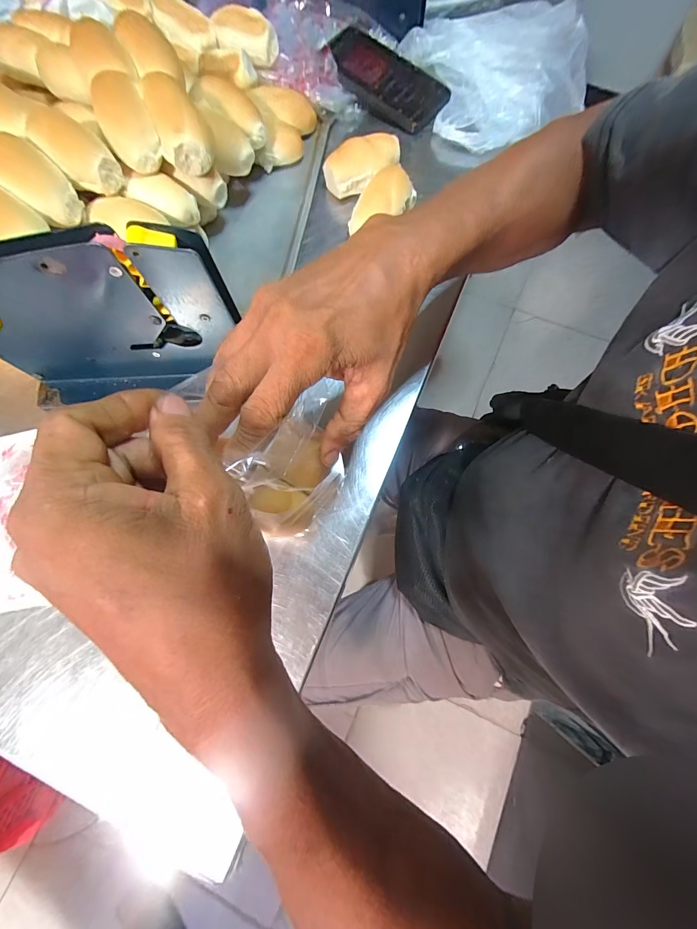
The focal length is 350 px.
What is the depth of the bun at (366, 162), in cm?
39.0
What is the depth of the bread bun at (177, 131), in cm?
32.3
